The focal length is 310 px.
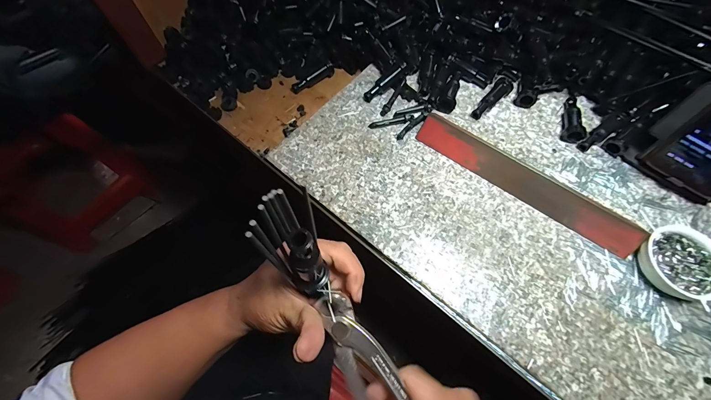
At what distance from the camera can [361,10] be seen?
0.448 meters

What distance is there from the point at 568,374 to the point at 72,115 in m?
1.252

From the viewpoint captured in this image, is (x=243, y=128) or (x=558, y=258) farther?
(x=243, y=128)

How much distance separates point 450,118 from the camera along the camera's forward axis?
41.0cm

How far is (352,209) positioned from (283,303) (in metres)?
0.153

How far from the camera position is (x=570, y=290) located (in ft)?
1.042

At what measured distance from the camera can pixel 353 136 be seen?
0.397 meters

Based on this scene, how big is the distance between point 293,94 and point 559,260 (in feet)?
1.314

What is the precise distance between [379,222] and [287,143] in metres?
0.155

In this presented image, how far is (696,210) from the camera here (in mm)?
360

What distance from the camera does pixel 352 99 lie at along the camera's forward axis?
423 millimetres

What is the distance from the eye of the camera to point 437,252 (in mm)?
333

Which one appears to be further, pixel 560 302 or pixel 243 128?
pixel 243 128

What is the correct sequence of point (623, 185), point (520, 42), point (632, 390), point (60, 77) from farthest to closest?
1. point (60, 77)
2. point (520, 42)
3. point (623, 185)
4. point (632, 390)

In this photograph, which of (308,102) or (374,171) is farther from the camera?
(308,102)

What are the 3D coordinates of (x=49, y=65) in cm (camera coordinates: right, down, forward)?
(-74.8, -32.8, 75.8)

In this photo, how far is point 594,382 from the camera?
0.283 m

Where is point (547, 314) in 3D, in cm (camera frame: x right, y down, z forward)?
(19.0, 11.3, 30.7)

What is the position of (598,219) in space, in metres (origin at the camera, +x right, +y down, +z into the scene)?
(0.265, 0.021, 0.340)

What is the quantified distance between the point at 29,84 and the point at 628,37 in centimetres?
120.3

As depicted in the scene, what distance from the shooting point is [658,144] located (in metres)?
0.356

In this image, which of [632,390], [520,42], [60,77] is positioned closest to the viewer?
[632,390]

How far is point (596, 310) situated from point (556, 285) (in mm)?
41
